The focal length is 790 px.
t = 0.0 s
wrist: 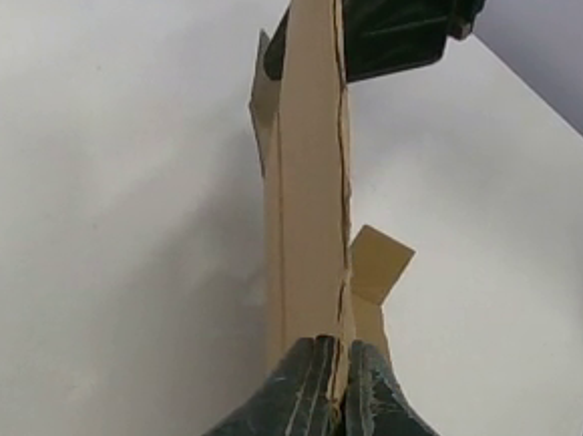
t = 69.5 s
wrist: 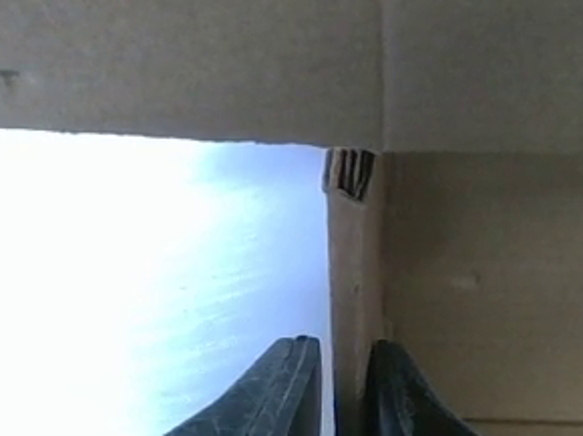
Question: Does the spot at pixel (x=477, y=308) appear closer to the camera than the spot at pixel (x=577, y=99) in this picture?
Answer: No.

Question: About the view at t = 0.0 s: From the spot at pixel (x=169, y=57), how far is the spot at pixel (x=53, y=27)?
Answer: About 72 mm.

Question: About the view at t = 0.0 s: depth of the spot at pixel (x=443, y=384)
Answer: About 463 mm.

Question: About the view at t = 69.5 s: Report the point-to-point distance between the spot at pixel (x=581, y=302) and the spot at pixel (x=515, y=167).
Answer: About 33 mm.

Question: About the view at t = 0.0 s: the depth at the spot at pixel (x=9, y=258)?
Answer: About 375 mm.

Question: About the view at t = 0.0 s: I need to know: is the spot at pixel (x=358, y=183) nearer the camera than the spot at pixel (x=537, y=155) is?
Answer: Yes.

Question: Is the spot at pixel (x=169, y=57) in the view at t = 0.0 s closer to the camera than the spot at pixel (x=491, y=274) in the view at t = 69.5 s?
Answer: No.

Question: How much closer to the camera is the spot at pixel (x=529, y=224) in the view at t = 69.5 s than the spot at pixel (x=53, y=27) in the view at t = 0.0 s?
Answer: 321 mm.

